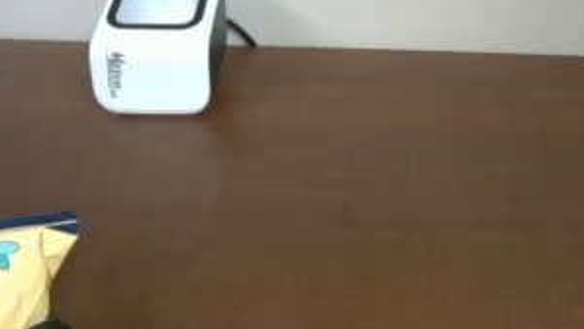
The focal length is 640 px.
1. Depth of point (375, 265) from the viewer?
Estimated at 14 in.
2. Can you tell if point (146, 77) is more than 30 in away from the camera? Return a boolean.
false
3. From where this photo was taken, how far away is point (502, 8)?
Maybe 23 in.
4. How far is point (183, 155) from where the picture was taken?
I'd estimate 18 in.
5. Give the depth of point (461, 265) relative to the camera.
14 in from the camera.
6. quick q: point (340, 232) farther from cam than point (243, 79)? Return a boolean.
false
7. What is the direct line distance between point (461, 265) and point (340, 232)?
Looks like 3 in.
